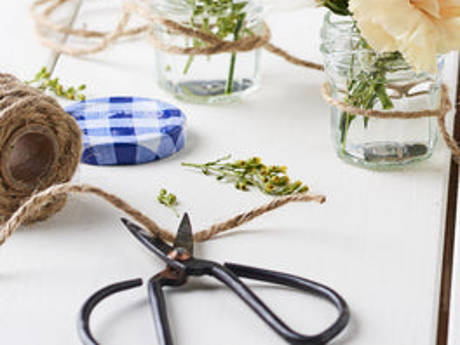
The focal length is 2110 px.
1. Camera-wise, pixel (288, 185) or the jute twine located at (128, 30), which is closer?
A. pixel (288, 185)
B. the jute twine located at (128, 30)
A.
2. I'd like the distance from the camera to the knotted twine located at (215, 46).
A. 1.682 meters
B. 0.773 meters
B.
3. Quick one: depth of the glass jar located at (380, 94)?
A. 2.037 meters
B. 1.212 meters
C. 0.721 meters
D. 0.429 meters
C.
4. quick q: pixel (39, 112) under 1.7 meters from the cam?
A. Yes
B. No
A.
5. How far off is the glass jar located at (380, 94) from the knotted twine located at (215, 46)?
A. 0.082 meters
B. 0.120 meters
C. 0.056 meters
A.
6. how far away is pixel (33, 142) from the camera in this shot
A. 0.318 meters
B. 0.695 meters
B.
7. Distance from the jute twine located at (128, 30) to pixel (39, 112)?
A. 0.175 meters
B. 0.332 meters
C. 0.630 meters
A.
